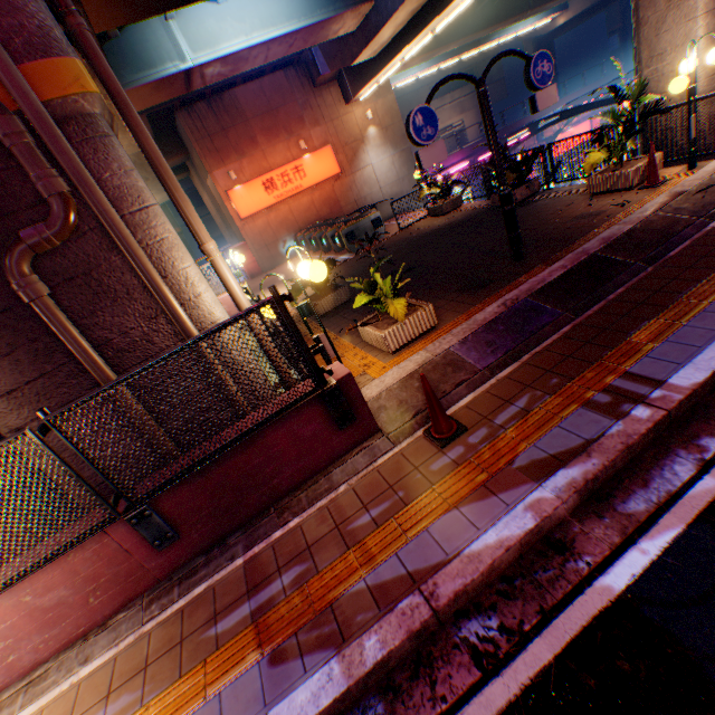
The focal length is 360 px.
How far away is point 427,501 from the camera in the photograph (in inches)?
139

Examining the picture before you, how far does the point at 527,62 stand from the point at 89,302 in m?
7.83

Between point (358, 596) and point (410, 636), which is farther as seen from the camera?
point (358, 596)

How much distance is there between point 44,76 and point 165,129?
70.1ft

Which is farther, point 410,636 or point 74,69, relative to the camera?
point 74,69

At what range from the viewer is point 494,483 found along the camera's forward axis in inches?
134

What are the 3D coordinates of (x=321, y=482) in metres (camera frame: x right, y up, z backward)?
(-0.44, -1.51, -4.32)

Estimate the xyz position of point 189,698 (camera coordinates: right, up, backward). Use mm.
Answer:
(-1348, -2737, -2867)

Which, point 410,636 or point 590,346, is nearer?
point 410,636

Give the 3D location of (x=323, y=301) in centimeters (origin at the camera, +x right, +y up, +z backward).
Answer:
(-88, 145, -919)

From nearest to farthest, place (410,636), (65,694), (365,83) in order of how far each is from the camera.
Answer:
1. (410,636)
2. (65,694)
3. (365,83)

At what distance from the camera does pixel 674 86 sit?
674 centimetres

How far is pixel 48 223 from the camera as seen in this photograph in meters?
3.75

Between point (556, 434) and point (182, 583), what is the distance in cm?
425

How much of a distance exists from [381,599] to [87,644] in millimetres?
3240

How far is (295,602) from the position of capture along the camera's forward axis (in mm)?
3184

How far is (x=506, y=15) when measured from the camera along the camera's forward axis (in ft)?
88.5

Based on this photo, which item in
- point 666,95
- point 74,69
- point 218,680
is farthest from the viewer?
point 666,95

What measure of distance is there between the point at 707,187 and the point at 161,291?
30.7ft

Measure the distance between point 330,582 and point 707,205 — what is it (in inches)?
328

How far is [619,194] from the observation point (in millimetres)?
8094

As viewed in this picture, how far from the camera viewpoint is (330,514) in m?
3.89

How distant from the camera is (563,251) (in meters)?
6.71
